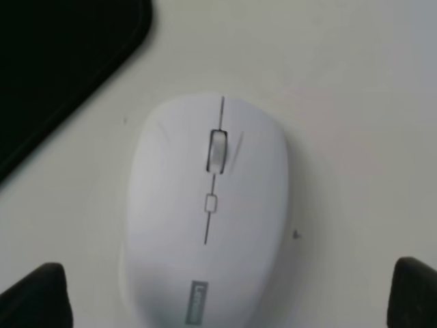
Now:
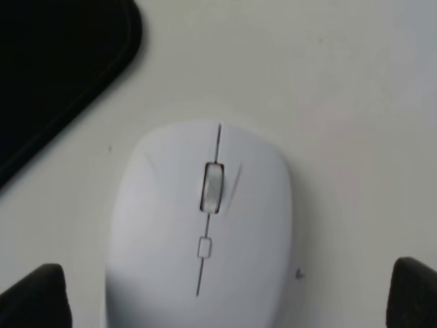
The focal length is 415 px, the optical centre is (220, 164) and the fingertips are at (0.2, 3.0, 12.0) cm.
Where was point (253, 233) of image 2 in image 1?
[254, 192]
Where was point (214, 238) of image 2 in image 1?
[219, 195]
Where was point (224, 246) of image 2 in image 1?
[228, 203]
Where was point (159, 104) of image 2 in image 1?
[168, 80]
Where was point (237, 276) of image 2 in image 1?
[240, 230]
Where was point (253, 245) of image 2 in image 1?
[254, 203]
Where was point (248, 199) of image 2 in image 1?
[250, 162]
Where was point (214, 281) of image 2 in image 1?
[219, 234]
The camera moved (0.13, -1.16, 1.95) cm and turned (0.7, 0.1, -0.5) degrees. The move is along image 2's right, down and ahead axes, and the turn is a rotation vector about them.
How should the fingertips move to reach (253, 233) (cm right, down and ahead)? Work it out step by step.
Same point in image 1: (254, 192)
Lens distortion: small
Corrected for the turn = (254, 192) rotated by (-0.7, -0.1, 0.5) degrees = (253, 197)
Shift in y = 197 - 233 = -36 px
Pixels from centre = 197 - 164 = 33 px
Depth = (focal length × move down - pixels from centre × move ahead) / shift = (415 × (-1.16) - 33 × 1.95) / (-36) = (-481.4 - 64.35) / (-36) = -545.75 / (-36) = 15.2 cm
Right of the camera = (x - centre x) × depth / focal length = (253 - 220) × 15.2 / 415 = 1.2 cm
Down from the camera = (y - centre y) × depth / focal length = (233 - 164) × 15.2 / 415 = 2.5 cm
From the fingertips = (right, down, depth) - fingertips = (1.2, 2.5, 15.2) - (0.2, 3.0, 12.0) = (1.0, -0.5, 3.2) cm
Would the fingertips close on that exact spot? no
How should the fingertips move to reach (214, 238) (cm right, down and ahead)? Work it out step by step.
Same point in image 1: (219, 195)
Lens distortion: small
Corrected for the turn = (219, 195) rotated by (-0.7, -0.1, 0.5) degrees = (218, 200)
Shift in y = 200 - 238 = -38 px
Pixels from centre = 200 - 164 = 36 px
Depth = (focal length × move down - pixels from centre × move ahead) / shift = (415 × (-1.16) - 36 × 1.95) / (-38) = (-481.4 - 70.2) / (-38) = -551.6 / (-38) = 14.5 cm
Right of the camera = (x - centre x) × depth / focal length = (214 - 220) × 14.5 / 415 = -0.2 cm
Down from the camera = (y - centre y) × depth / focal length = (238 - 164) × 14.5 / 415 = 2.6 cm
From the fingertips = (right, down, depth) - fingertips = (-0.2, 2.6, 14.5) - (0.2, 3.0, 12.0) = (-0.4, -0.4, 2.5) cm
Would the fingertips close on that exact spot? no
